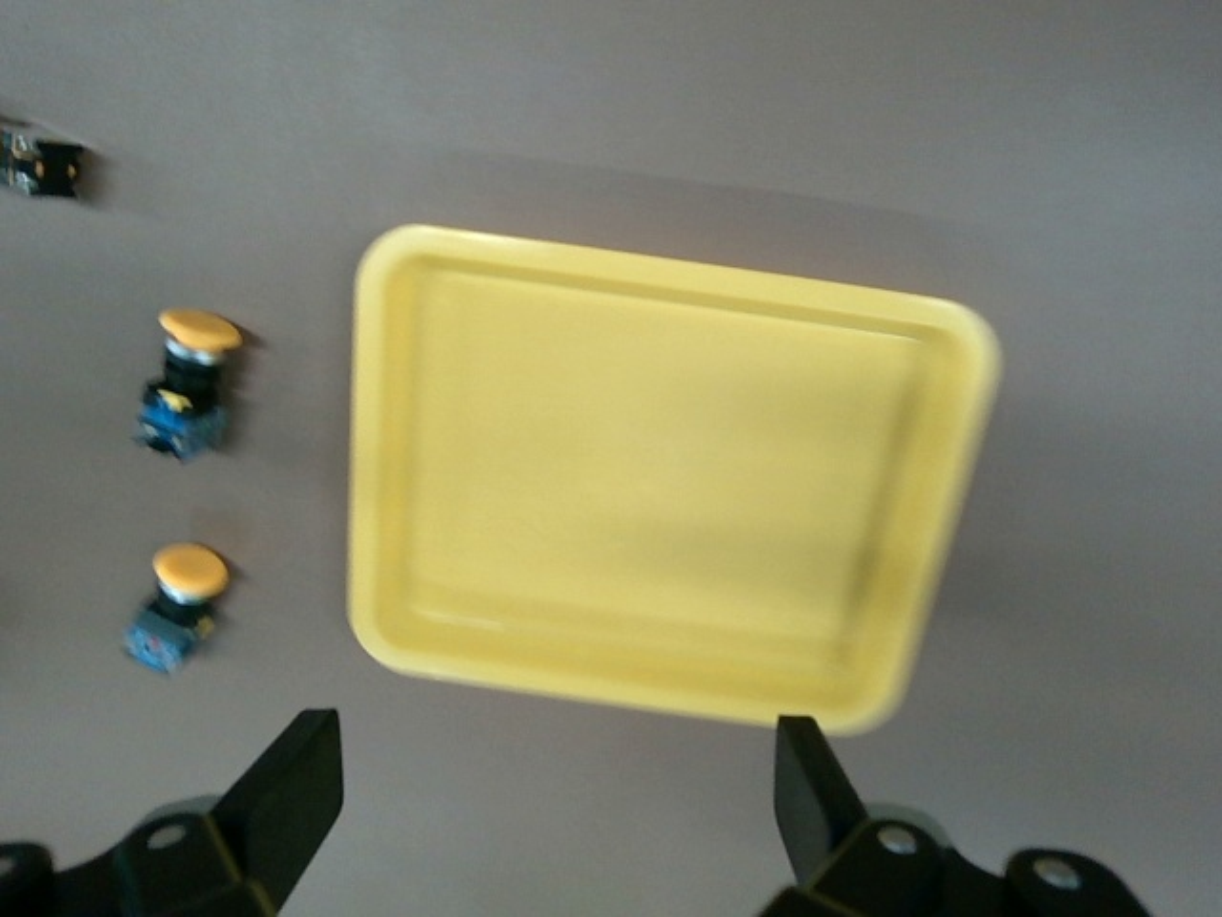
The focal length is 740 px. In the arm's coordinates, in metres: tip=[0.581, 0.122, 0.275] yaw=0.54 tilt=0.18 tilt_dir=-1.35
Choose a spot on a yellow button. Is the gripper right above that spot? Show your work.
Yellow button: pixel (193, 572)
Where the gripper would land: (618, 429)
Error right in the picture ~ -0.264 m
Error up in the picture ~ -0.088 m
Picture right, in the arm's axes = (cos(yaw), sin(yaw)) = (cos(0.54), sin(0.54)) = (0.858, 0.514)
Picture up, in the arm's axes = (-sin(yaw), cos(yaw)) = (-0.514, 0.858)
Move = error right * picture right + error up * picture up = -0.264 * (0.858, 0.514) + (-0.088) * (-0.514, 0.858) = (-0.181, -0.211) m
Target = tip + move = (0.581, 0.122) + (-0.181, -0.211) = (0.400, -0.089) m
Distance to move = sqrt((-0.181)**2 + (-0.211)**2) = 0.278 m
Lined up (within 0.02 m)? 0.278 >= 0.02, so no
